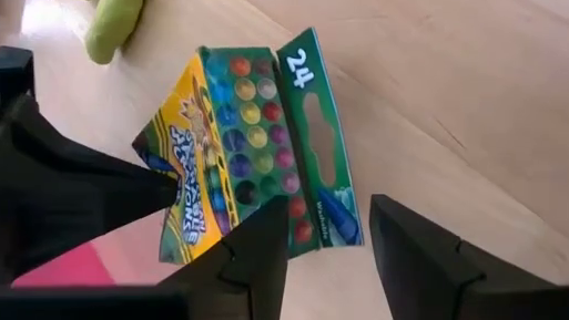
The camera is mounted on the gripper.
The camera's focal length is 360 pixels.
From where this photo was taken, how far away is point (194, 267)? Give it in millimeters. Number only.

64

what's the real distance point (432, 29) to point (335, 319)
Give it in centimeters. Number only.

11.6

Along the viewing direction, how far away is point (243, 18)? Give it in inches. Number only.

6.4

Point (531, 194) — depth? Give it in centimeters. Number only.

10.1

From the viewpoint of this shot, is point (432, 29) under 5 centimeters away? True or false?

false

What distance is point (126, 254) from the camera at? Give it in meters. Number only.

0.248

